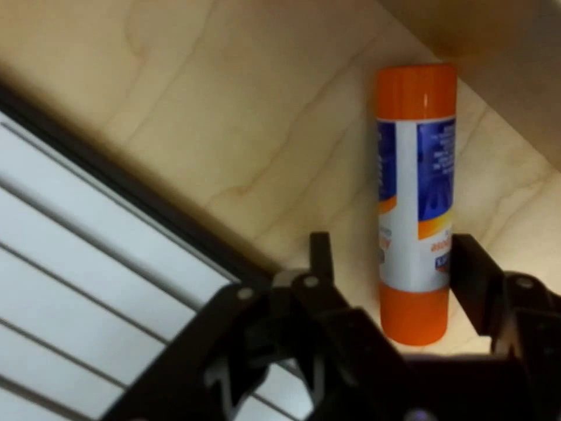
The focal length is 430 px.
Q: Using depth, how far is the glue stick near column 416, row 199 from the spot at column 183, row 224, in mm? A rough figure will do.
A: Estimated: 83 millimetres.
Q: What's the range from the camera to the spot at column 101, row 89, in mm? A rough figure will do.
A: Maybe 150 millimetres.
Q: what is distance of the spot at column 91, row 40 to the camera
Give it in mm. A rough figure will do.
A: Looks like 145 millimetres.
Q: Tell me the distance from the viewpoint to the glue stick near column 416, row 199. Give it in mm. A rough figure will do.
A: Its depth is about 143 millimetres.
Q: Now determine: the spot at column 183, row 224 or the spot at column 455, row 325, which is farther from the camera?
A: The spot at column 455, row 325 is more distant.
Q: the depth at the spot at column 522, row 160, in mm? A rough figure will do.
A: About 168 millimetres from the camera.
